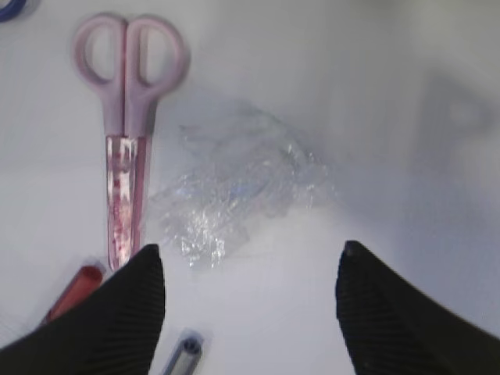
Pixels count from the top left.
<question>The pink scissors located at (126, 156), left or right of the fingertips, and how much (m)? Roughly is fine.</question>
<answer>About 0.06 m to the left.</answer>
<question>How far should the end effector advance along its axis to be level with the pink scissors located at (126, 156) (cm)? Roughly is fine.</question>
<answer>Around 7 cm to go.</answer>
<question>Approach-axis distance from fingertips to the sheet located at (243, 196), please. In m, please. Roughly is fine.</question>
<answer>0.07 m.</answer>
